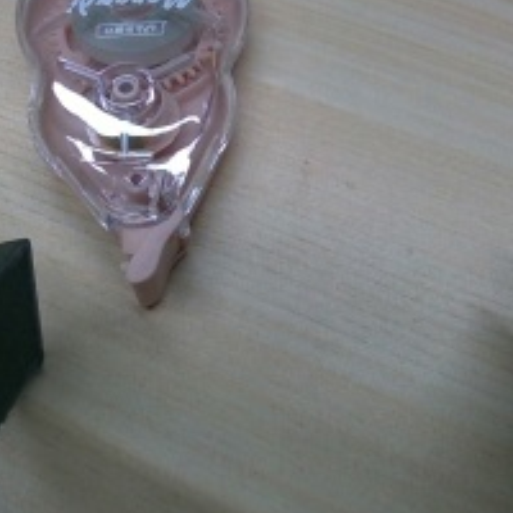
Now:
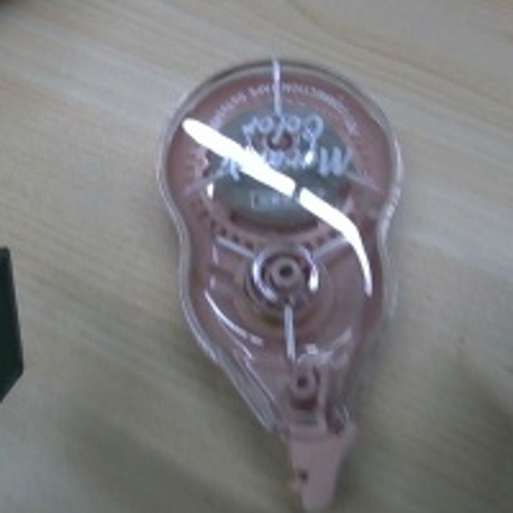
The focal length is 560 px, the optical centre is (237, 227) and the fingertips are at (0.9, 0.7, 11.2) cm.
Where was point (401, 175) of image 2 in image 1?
[246, 14]
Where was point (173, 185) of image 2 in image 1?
[26, 29]
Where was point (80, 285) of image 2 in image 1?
out of view
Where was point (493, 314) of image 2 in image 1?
[337, 140]
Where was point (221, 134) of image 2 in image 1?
out of view
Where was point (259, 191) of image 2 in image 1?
[104, 23]
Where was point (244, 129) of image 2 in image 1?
out of view
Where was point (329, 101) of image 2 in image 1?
out of view
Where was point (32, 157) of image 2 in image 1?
out of view
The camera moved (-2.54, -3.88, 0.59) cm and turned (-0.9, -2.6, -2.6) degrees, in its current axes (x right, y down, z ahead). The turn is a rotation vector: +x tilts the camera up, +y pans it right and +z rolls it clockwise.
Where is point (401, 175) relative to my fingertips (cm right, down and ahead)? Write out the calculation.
Match in image 1: (246, 14)
Lens distortion: small
Corrected for the turn = (246, 14) rotated by (0.9, 2.6, 2.6) degrees = (282, 5)
Shift in y = 5 - 175 = -170 px
Pixels from centre = 5 - 227 = -222 px
Depth = (focal length * move down - pixels from centre * move ahead) / shift = (560 * (-3.88) - (-222) * 0.59) / (-170) = (-2172.8 - (-130.98)) / (-170) = -2041.82 / (-170) = 12.0 cm
Right of the camera = (x - centre x) * depth / focal length = (401 - 237) * 12.0 / 560 = 3.5 cm
Down from the camera = (y - centre y) * depth / focal length = (175 - 227) * 12.0 / 560 = -1.1 cm
From the fingertips = (right, down, depth) - fingertips = (3.5, -1.1, 12.0) - (0.9, 0.7, 11.2) = (2.6, -1.8, 0.8) cm
Would closing now pinch that exact spot? maybe
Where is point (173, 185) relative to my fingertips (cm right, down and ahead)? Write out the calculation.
Match in image 1: (26, 29)
Lens distortion: small
Corrected for the turn = (26, 29) rotated by (0.9, 2.6, 2.6) degrees = (63, 13)
Shift in y = 13 - 185 = -172 px
Pixels from centre = 13 - 227 = -214 px
Depth = (focal length * move down - pixels from centre * move ahead) / shift = (560 * (-3.88) - (-214) * 0.59) / (-172) = (-2172.8 - (-126.26)) / (-172) = -2046.54 / (-172) = 11.9 cm
Right of the camera = (x - centre x) * depth / focal length = (173 - 237) * 11.9 / 560 = -1.4 cm
Down from the camera = (y - centre y) * depth / focal length = (185 - 227) * 11.9 / 560 = -0.9 cm
From the fingertips = (right, down, depth) - fingertips = (-1.4, -0.9, 11.9) - (0.9, 0.7, 11.2) = (-2.3, -1.6, 0.7) cm
Would closing now pinch that exact spot? maybe
